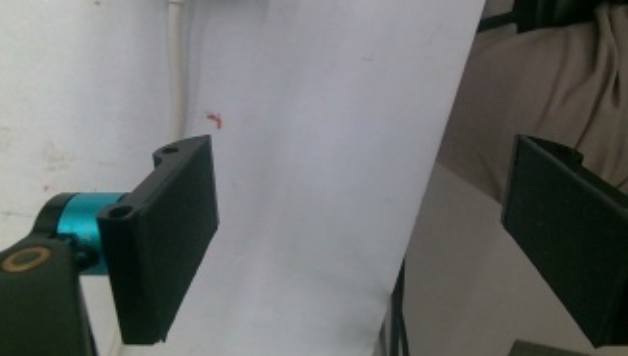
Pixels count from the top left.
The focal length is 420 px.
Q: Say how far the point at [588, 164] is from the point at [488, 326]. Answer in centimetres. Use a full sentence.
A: The distance separating the point at [588, 164] and the point at [488, 326] is roughly 85 centimetres.
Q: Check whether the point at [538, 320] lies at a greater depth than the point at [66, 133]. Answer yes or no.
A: Yes.
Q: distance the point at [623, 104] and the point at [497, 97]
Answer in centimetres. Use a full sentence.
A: A string stretched from the point at [623, 104] to the point at [497, 97] would measure 11 centimetres.
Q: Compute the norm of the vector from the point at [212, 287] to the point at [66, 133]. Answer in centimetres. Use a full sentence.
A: As the crow flies, the point at [212, 287] to the point at [66, 133] is 14 centimetres.
